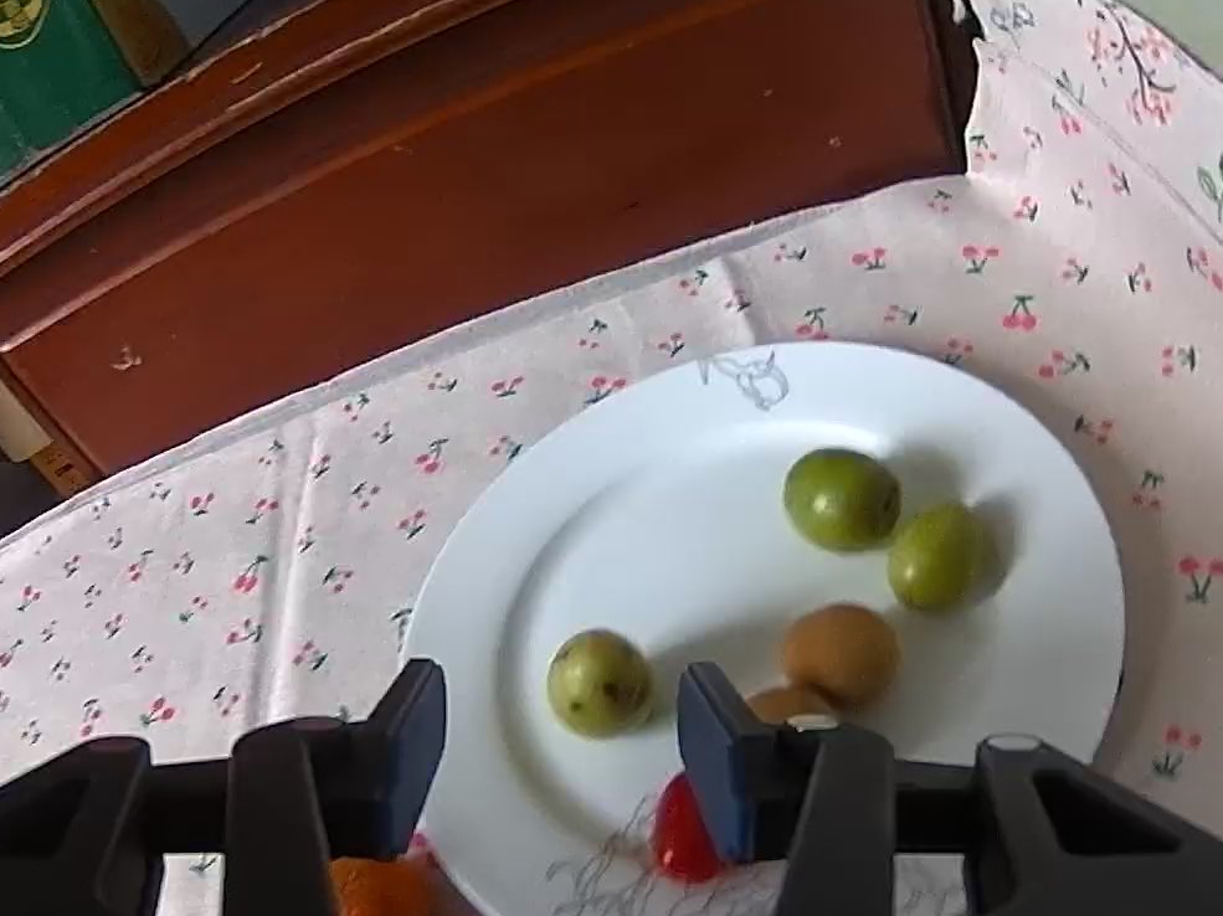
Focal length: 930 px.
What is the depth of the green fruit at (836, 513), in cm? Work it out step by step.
True size ≈ 2.7 cm
Opposite edges: (825, 548), (856, 453)
Apparent size = √((856 - 825)² + (548 - 453)²) = 100 px
Distance from the camera = focal length × true size / apparent size = 930 × 2.7 / 100 = 25.1 cm
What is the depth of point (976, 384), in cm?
25.7
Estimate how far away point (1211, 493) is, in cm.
21.4
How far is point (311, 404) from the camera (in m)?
0.405
